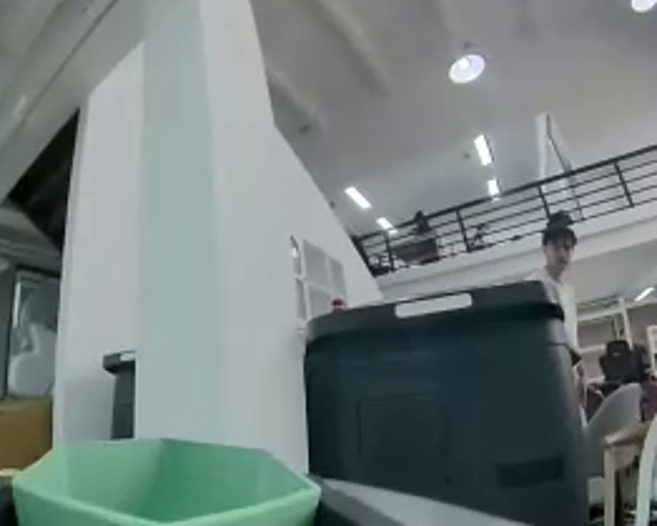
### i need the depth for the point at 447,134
617.0cm from the camera.

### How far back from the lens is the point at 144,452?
The camera is 8.8cm from the point at 144,452.

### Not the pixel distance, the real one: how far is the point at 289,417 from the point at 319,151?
~610.3cm

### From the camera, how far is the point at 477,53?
Depth: 519.9cm.

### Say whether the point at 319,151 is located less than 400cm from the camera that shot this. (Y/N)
N

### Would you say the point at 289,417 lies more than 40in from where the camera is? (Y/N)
N

